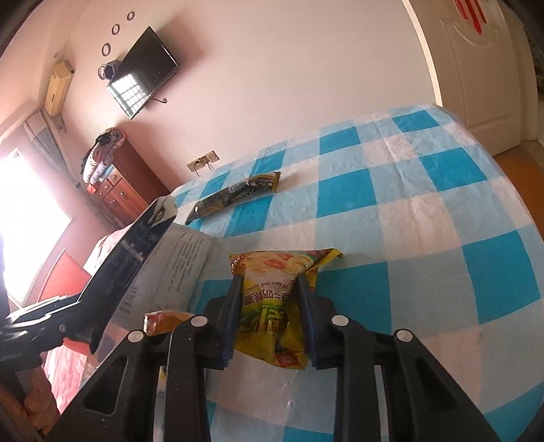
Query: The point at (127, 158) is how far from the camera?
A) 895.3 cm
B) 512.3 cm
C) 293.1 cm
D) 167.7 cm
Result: D
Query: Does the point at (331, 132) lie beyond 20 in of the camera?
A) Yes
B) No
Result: B
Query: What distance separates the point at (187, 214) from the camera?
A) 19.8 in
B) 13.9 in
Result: B
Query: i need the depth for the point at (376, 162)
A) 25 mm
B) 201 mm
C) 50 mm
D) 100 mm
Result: B
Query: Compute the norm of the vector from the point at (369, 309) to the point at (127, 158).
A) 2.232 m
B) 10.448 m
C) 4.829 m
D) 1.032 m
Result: A
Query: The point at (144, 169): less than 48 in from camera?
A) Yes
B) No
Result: B
